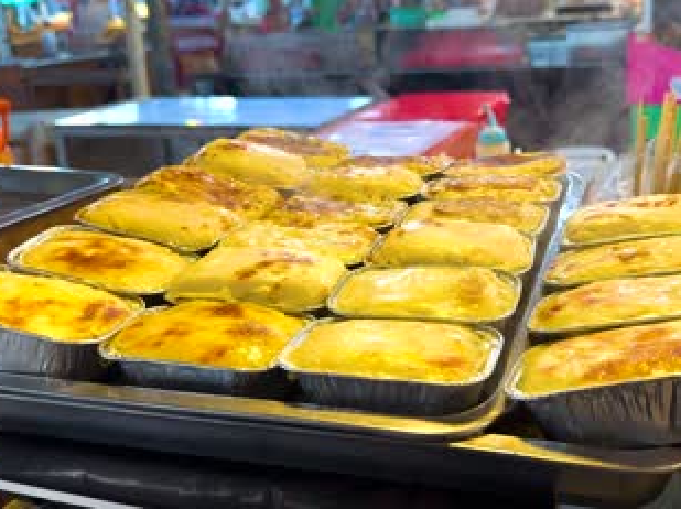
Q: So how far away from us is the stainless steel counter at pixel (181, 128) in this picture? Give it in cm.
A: 329.8 cm
